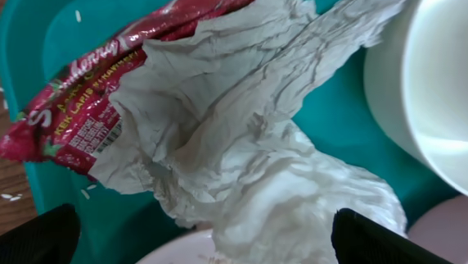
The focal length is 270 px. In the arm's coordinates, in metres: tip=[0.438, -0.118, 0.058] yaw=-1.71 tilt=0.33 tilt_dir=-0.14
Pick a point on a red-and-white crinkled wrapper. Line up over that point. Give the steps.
Red-and-white crinkled wrapper: at (84, 108)
Where the gripper would land: (205, 188)
Error right in the picture ~ -0.061 m
Error up in the picture ~ 0.036 m
Picture right, in the arm's axes = (cos(yaw), sin(yaw)) = (cos(-1.71), sin(-1.71)) = (-0.139, -0.990)
Picture up, in the arm's axes = (-sin(yaw), cos(yaw)) = (0.990, -0.139)
Move = error right * picture right + error up * picture up = -0.061 * (-0.139, -0.990) + 0.036 * (0.990, -0.139) = (0.044, 0.055) m
Goal = tip + move = (0.438, -0.118) + (0.044, 0.055) = (0.482, -0.063) m
Length of the move = sqrt(0.044**2 + 0.055**2) = 0.070 m
Lined up already (within 0.02 m)? 0.070 >= 0.02, so no
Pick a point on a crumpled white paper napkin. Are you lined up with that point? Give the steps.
Crumpled white paper napkin: at (255, 149)
Where the gripper would land: (205, 188)
Error right in the picture ~ 0.023 m
Error up in the picture ~ 0.019 m
Picture right, in the arm's axes = (cos(yaw), sin(yaw)) = (cos(-1.71), sin(-1.71)) = (-0.139, -0.990)
Picture up, in the arm's axes = (-sin(yaw), cos(yaw)) = (0.990, -0.139)
Move = error right * picture right + error up * picture up = 0.023 * (-0.139, -0.990) + 0.019 * (0.990, -0.139) = (0.016, -0.025) m
Goal = tip + move = (0.438, -0.118) + (0.016, -0.025) = (0.454, -0.143) m
Length of the move = sqrt(0.016**2 + (-0.025)**2) = 0.030 m
Lined up (within 0.02 m)? 0.030 >= 0.02, so no
